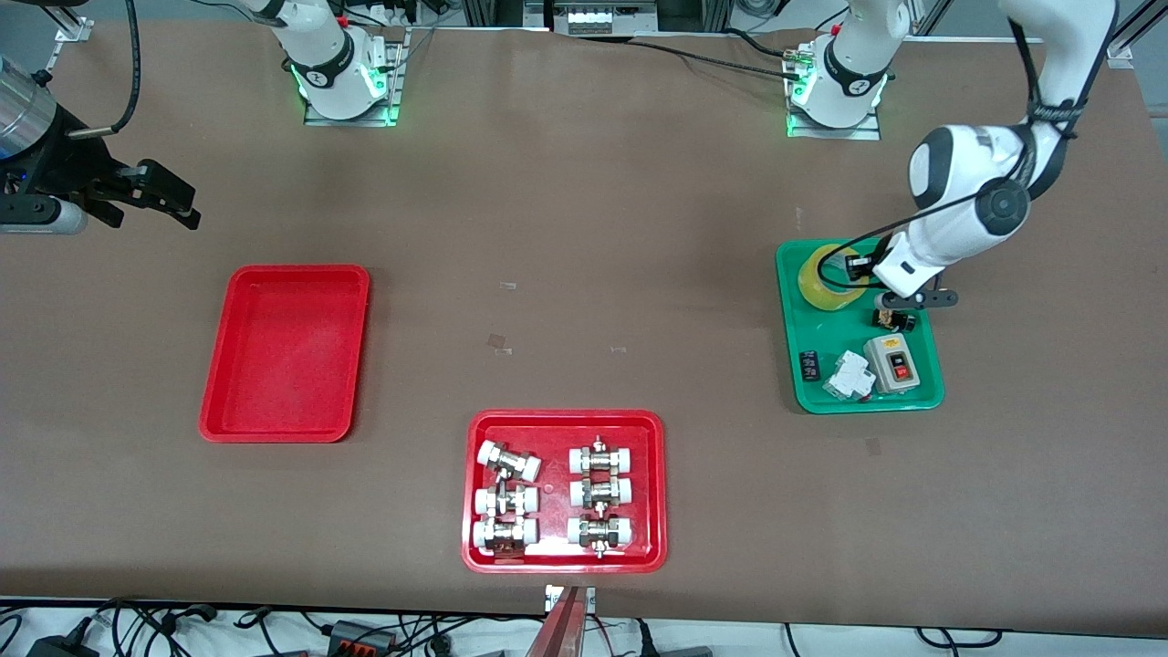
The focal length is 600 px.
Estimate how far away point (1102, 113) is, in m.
1.275
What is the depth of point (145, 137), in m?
1.260
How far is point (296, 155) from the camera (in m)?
1.244
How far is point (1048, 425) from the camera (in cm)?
106.0
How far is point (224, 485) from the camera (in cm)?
102.3
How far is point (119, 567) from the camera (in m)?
0.985
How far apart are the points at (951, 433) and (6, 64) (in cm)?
131.7
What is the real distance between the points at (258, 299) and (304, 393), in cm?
21.7
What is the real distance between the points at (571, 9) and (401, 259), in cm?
149.5
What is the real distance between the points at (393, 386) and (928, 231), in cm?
89.1
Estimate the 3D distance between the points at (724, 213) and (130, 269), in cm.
117.8
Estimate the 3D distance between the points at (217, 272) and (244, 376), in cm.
22.8
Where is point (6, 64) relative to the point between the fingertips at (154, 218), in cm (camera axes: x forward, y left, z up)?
-21.0, -3.3, 8.4
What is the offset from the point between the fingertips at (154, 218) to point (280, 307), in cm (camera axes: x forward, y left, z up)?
44.7, 8.3, -8.6
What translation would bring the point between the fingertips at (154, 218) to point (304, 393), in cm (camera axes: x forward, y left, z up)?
39.3, 1.2, -24.4
